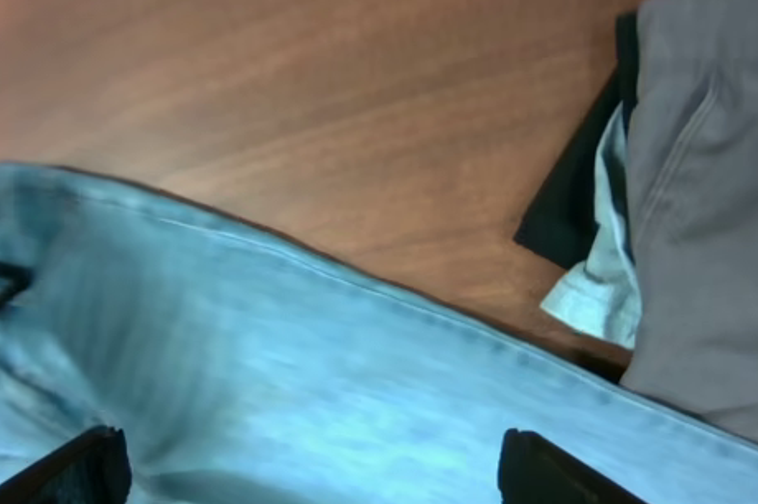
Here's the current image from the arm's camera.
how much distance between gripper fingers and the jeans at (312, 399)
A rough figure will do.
approx. 30 cm
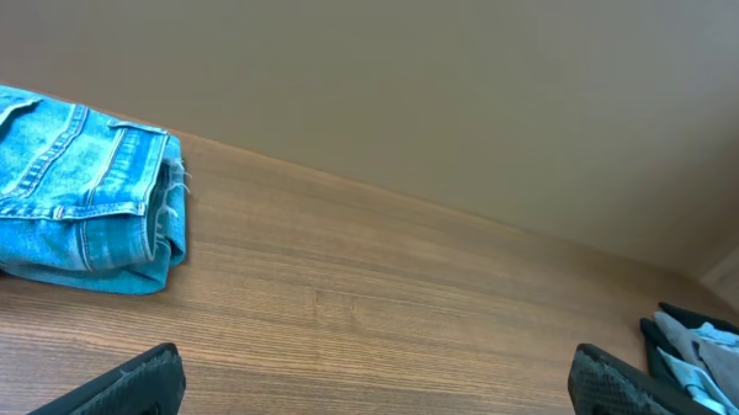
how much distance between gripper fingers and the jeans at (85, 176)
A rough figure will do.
approx. 31 cm
